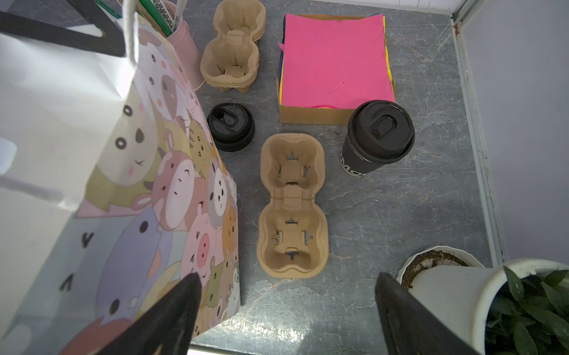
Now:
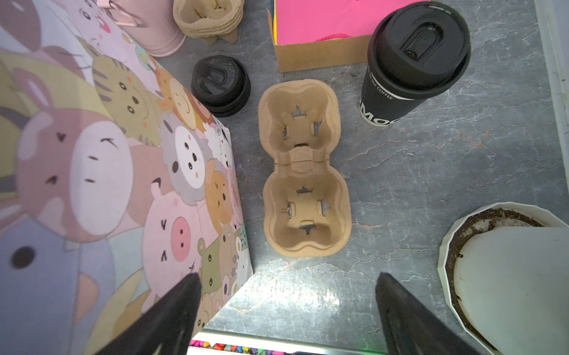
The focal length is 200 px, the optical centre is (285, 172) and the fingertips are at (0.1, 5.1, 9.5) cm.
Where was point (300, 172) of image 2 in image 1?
[290, 206]
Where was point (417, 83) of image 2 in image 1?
[379, 154]
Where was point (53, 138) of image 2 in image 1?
[169, 165]
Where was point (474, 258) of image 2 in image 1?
[420, 288]
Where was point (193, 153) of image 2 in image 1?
[222, 190]
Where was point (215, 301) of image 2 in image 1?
[210, 317]
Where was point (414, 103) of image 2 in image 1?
[378, 165]
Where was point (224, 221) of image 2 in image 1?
[229, 249]
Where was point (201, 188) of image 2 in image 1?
[221, 217]
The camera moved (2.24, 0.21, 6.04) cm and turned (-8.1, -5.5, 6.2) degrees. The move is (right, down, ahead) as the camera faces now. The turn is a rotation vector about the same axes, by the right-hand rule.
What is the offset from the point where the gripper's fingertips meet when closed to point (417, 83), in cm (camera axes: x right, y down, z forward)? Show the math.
Match in image 1: (379, 154)
Lens distortion: small, but non-square pixels can throw off triangulation
Depth by eye: about 18.1 cm
Right of the camera: about 11.9 cm
Down from the camera: about -7.5 cm
Offset = (right, down, depth) - fingertips = (11.9, -7.5, 18.1) - (0.1, 5.1, 9.5) = (11.8, -12.6, 8.6) cm
Between the fingers? no
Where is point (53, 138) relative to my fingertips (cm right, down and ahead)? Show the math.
Match in image 1: (169, 165)
Lens distortion: small
Without the rotation = (169, 165) rotated by (8.1, 5.5, -6.2) degrees = (191, 149)
Parallax in x = 191 - 53 = 138 px
Pixels from centre = 191 - 285 = -94 px
Depth = (focal length * move right - pixels from centre * move ahead) / parallax = (200 * 2.24 - (-94) * 6.04) / 138 = (448 - (-567.76)) / 138 = 1015.76 / 138 = 7.4 cm
Right of the camera = (x - centre x) * depth / focal length = (53 - 285) * 7.4 / 200 = -8.6 cm
Down from the camera = (y - centre y) * depth / focal length = (138 - 172) * 7.4 / 200 = -1.3 cm
Offset = (right, down, depth) - fingertips = (-8.6, -1.3, 7.4) - (0.1, 5.1, 9.5) = (-8.7, -6.4, -2.1) cm
Between the fingers? no
